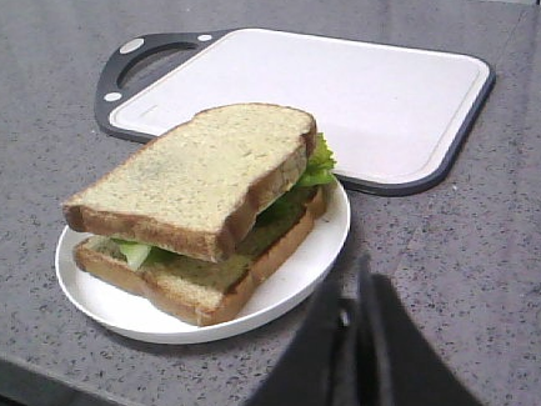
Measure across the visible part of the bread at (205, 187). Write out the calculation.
Real size ≈ 13.9 cm
Opposite edges: (131, 240), (309, 115)
Size in pixels = √((309 − 131)² + (240 − 115)²) = 218 px
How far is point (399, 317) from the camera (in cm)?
9.5
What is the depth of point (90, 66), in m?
0.66
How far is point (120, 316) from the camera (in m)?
0.35
